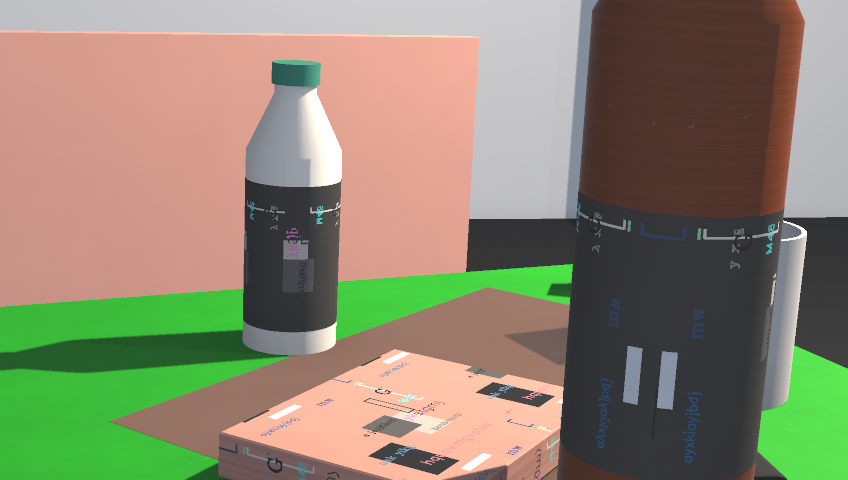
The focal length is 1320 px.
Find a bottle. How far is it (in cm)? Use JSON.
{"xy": [292, 219], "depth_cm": 80.2}
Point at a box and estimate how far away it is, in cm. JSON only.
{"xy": [403, 427], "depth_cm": 64.8}
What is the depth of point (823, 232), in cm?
460.4
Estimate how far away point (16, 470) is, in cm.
63.3
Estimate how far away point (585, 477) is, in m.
0.57
